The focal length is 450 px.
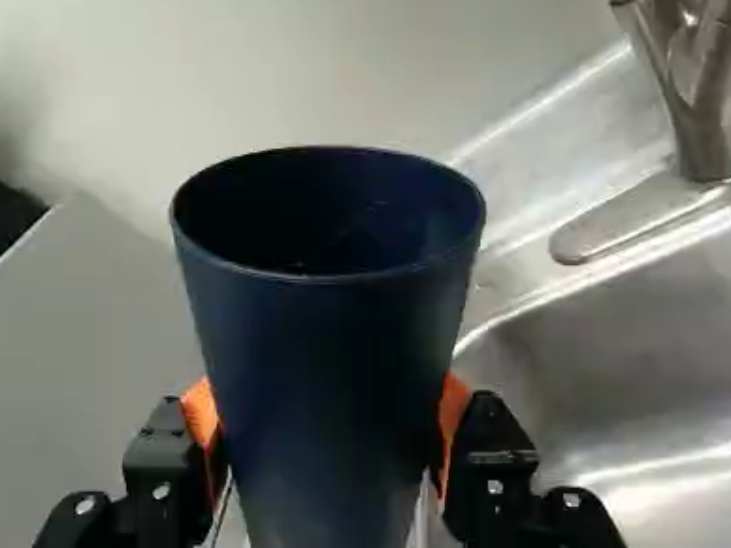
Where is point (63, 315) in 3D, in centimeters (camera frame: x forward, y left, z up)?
(38.1, 27.3, -3.7)

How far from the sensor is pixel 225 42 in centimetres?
42.3

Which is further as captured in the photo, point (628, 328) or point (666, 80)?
point (628, 328)

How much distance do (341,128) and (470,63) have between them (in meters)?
0.133

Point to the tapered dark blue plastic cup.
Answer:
(328,428)

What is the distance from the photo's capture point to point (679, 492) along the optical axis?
0.402 metres

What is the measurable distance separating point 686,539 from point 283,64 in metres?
0.537

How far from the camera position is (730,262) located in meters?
0.344

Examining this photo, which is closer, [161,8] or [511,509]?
[511,509]

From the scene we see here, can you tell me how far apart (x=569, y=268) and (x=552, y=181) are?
10.5cm

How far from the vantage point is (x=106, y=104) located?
0.469m

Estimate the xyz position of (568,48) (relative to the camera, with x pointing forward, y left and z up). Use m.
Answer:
(0.409, -0.170, 0.191)

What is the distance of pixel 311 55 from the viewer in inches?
16.77

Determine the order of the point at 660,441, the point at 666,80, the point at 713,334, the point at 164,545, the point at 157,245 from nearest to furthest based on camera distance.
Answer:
the point at 164,545 < the point at 666,80 < the point at 713,334 < the point at 660,441 < the point at 157,245

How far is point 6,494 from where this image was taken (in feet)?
0.959

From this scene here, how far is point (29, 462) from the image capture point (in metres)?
0.312

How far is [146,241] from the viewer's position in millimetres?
490

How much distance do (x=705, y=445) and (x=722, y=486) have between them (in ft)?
0.113
